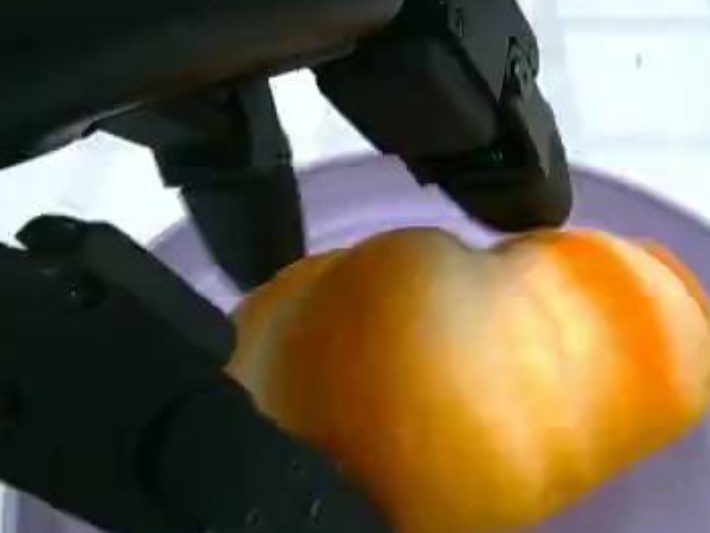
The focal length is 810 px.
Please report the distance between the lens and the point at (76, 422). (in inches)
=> 3.5 inches
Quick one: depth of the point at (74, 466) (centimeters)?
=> 8.8 centimeters
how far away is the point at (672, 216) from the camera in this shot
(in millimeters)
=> 230 millimeters
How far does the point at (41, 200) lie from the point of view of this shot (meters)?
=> 0.290 meters
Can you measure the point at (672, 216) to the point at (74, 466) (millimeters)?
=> 191 millimeters
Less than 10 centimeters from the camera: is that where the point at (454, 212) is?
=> No
